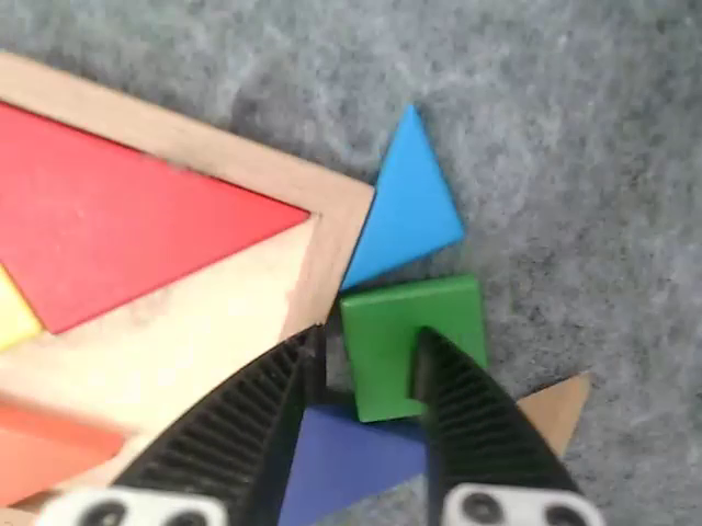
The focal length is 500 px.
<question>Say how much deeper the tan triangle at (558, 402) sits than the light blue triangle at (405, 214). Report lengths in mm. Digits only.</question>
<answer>23</answer>
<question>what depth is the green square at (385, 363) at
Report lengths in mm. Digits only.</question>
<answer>133</answer>
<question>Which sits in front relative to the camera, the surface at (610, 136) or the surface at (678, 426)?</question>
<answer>surface at (610, 136)</answer>
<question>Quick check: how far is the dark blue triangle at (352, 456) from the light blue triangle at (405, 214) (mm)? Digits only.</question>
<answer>70</answer>
